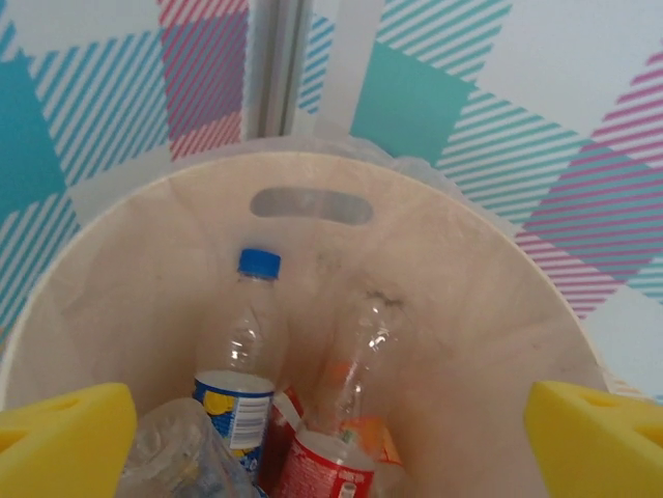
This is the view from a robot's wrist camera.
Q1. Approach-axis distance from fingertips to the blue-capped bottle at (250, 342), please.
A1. 7 in or so.

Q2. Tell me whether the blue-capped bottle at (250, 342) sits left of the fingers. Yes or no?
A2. yes

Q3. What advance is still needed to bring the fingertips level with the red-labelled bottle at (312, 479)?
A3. 4 in in the pointing direction.

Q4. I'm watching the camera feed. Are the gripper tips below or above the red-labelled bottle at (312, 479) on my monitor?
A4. The gripper tips appear above the red-labelled bottle at (312, 479) in the photo.

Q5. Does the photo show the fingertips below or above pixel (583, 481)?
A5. The fingertips appear above pixel (583, 481) in the photo.

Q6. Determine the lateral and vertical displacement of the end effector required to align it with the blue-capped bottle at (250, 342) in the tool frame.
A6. Shift 2 in left and 5 in down.

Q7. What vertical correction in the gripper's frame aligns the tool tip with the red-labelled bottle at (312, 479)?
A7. It's 7 in down in the gripper's frame.

